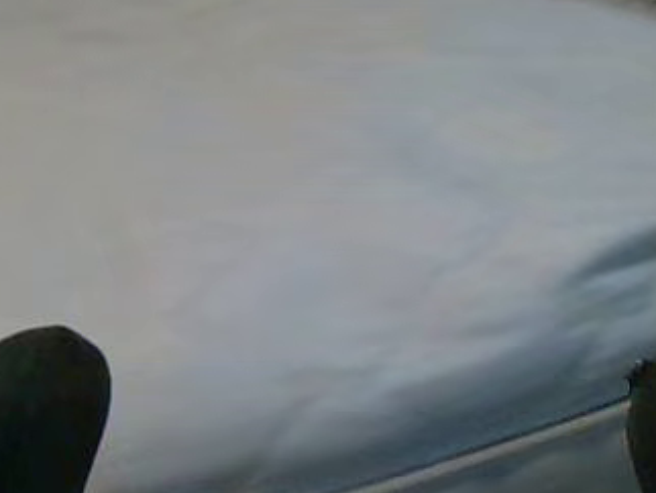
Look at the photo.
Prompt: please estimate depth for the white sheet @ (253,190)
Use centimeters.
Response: Approx. 62.1 cm.

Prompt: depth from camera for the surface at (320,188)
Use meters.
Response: Approx. 0.617 m.

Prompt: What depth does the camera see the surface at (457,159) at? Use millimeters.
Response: Approx. 633 mm.

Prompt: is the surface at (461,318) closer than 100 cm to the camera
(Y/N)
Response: Y.

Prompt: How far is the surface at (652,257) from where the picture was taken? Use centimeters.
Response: Approx. 54.3 cm.

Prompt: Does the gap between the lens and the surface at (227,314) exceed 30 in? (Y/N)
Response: N.

